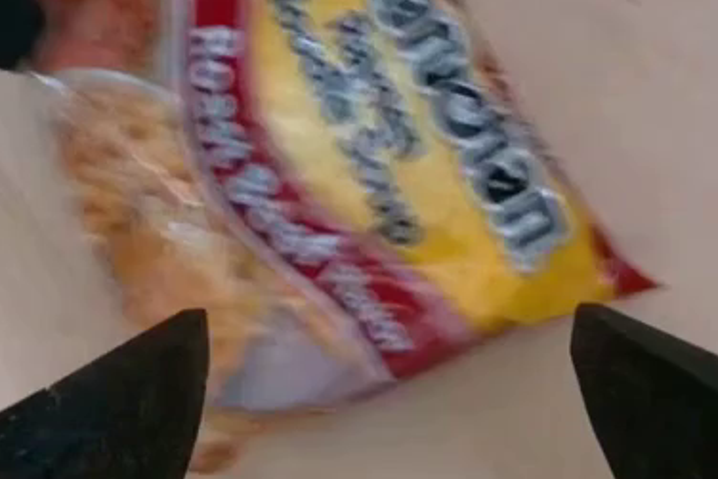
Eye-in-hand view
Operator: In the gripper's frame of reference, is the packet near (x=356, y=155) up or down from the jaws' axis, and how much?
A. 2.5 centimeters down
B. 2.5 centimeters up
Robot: B.
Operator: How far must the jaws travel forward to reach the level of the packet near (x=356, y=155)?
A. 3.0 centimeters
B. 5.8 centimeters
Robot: A.
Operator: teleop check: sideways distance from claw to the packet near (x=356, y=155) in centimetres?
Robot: 0.6 centimeters left
